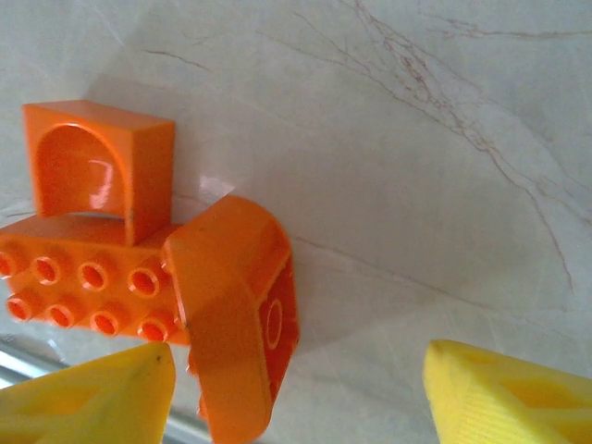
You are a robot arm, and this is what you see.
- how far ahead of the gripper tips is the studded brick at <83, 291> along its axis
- 2.0 cm
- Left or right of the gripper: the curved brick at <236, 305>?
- Left
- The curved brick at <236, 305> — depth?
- 8.1 cm
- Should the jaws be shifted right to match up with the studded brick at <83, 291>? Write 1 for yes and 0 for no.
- 0
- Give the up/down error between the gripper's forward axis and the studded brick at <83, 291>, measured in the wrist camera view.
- 0.6 cm up
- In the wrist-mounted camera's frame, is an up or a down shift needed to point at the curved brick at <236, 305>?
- Up
